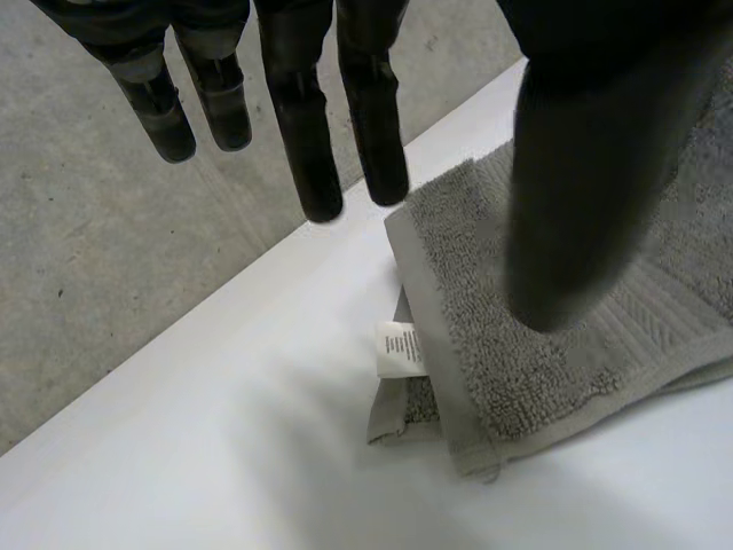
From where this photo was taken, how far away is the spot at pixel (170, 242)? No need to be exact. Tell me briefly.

The spot at pixel (170, 242) sits about 529 mm away.

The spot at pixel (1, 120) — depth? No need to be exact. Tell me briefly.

I'd estimate 434 mm.

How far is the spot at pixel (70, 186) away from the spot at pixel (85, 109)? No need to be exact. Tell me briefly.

The distance is about 83 mm.

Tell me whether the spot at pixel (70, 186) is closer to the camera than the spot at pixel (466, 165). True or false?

false

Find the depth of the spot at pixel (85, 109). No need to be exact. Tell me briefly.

Close to 470 mm.

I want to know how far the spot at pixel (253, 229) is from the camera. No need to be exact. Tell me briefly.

Roughly 583 mm.

